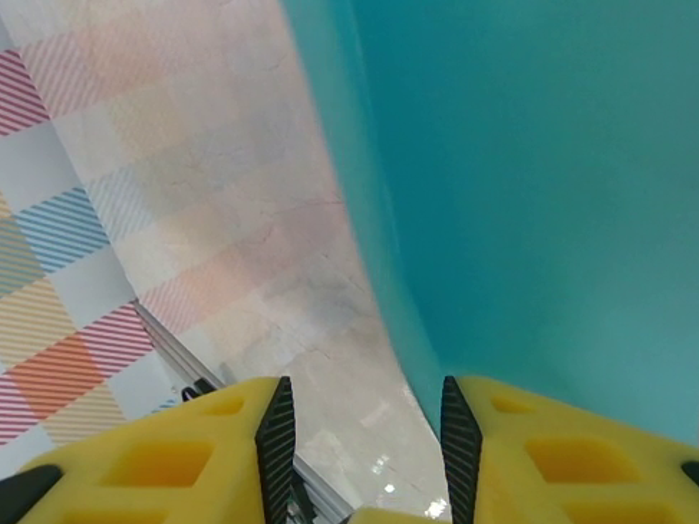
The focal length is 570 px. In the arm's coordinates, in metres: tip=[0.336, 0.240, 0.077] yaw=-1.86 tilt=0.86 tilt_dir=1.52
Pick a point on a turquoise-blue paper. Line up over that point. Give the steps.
Turquoise-blue paper: pixel (518, 17)
Where the gripper would land: (581, 229)
Gap right in the picture: about -0.024 m
Gap up in the picture: about 0.043 m
Picture right, in the arm's axes = (cos(yaw), sin(yaw)) = (cos(-1.86), sin(-1.86)) = (-0.285, -0.958)
Picture up, in the arm's axes = (-sin(yaw), cos(yaw)) = (0.958, -0.285)
Move = gap right * picture right + gap up * picture up = -0.024 * (-0.285, -0.958) + 0.043 * (0.958, -0.285) = (0.048, 0.011) m
New position = tip + move = (0.336, 0.240) + (0.048, 0.011) = (0.384, 0.251) m
Distance to move = sqrt(0.048^2 + 0.011^2) = 0.049 m
Already lined up (within 0.02 m)? 0.049 >= 0.02, so no
